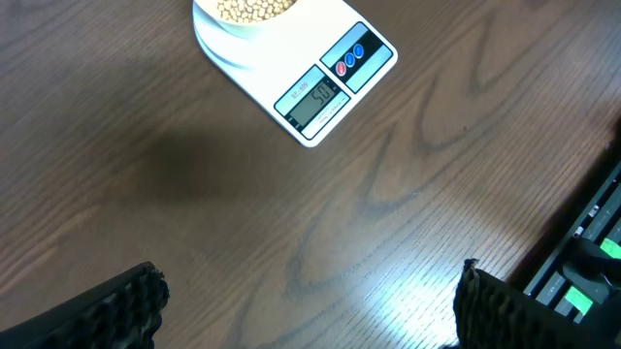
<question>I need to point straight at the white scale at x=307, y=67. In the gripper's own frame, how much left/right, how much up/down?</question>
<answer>left: 1 centimeter, up: 3 centimeters</answer>
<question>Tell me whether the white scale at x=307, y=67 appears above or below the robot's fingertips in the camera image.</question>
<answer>above</answer>
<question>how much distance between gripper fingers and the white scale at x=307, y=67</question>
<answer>roughly 29 centimeters</answer>
